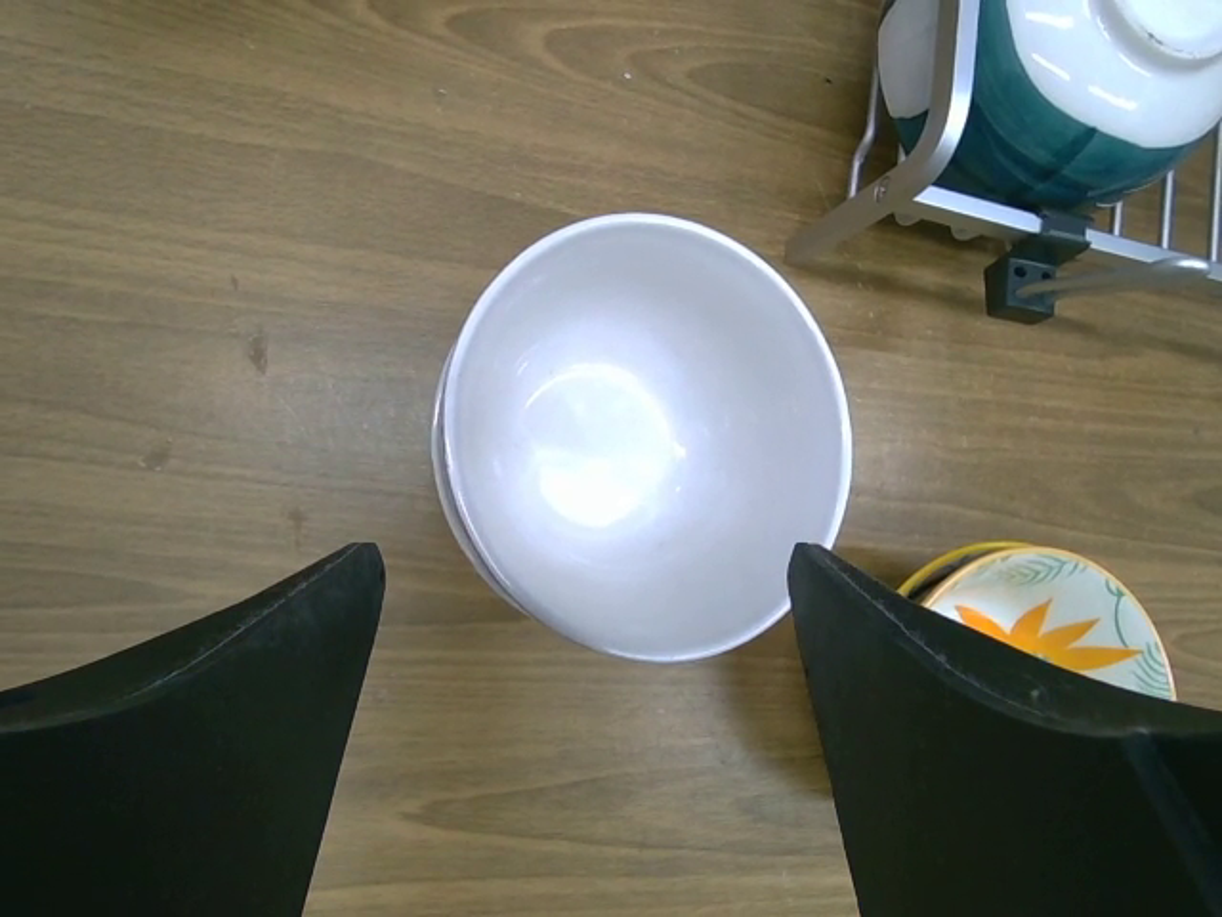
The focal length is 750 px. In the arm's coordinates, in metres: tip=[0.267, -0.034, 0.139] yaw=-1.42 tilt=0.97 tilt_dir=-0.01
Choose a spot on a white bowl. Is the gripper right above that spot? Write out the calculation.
White bowl: pixel (642, 447)
Spot straight below the gripper: (538, 551)
Gap right in the picture ≈ 0.037 m
Gap up in the picture ≈ 0.033 m
Picture right, in the arm's axes = (cos(yaw), sin(yaw)) = (cos(-1.42), sin(-1.42)) = (0.150, -0.989)
Picture up, in the arm's axes = (-sin(yaw), cos(yaw)) = (0.989, 0.150)
Move = gap right * picture right + gap up * picture up = 0.037 * (0.150, -0.989) + 0.033 * (0.989, 0.150) = (0.038, -0.032) m
Goal = tip + move = (0.267, -0.034) + (0.038, -0.032) = (0.305, -0.066) m
Distance to move = sqrt(0.038^2 + (-0.032)^2) = 0.050 m
Lined up (within 0.02 m)? 0.050 >= 0.02, so no
